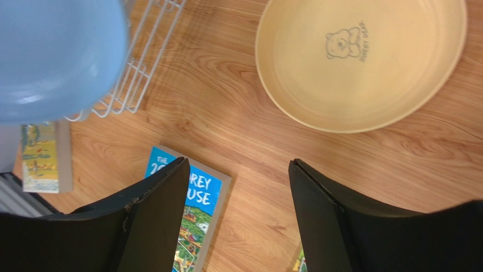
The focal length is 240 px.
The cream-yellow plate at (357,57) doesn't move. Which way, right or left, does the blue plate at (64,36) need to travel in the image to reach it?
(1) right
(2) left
1
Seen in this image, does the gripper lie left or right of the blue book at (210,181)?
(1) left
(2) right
2
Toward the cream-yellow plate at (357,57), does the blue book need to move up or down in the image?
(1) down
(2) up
2
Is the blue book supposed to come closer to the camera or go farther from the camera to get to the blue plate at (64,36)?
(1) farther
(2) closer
2
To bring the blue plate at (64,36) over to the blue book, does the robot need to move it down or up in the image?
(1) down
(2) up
1
